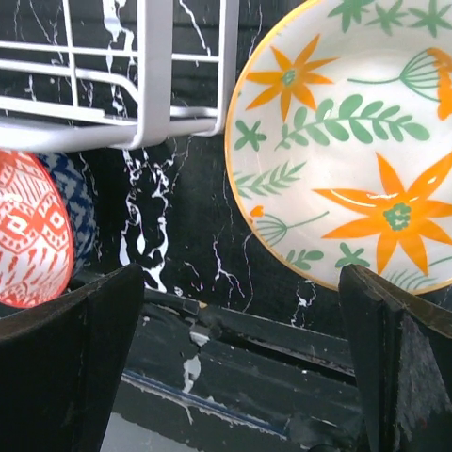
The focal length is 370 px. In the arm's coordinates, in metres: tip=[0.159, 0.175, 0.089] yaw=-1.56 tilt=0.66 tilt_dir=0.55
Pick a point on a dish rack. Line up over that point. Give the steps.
Dish rack: at (48, 131)
Where the gripper would land: (260, 252)
Error right in the picture ≈ -0.023 m
Error up in the picture ≈ 0.057 m
Picture right, in the arm's axes = (cos(yaw), sin(yaw)) = (cos(-1.56), sin(-1.56)) = (0.011, -1.000)
Picture up, in the arm's axes = (-sin(yaw), cos(yaw)) = (1.000, 0.011)
Move = error right × picture right + error up × picture up = -0.023 × (0.011, -1.000) + 0.057 × (1.000, 0.011) = (0.057, 0.024) m
Target = tip + move = (0.159, 0.175) + (0.057, 0.024) = (0.216, 0.199) m
Distance to move = √(0.057² + 0.024²) = 0.062 m
Lined up to begin with (within 0.02 m)? 0.062 ≥ 0.02, so no
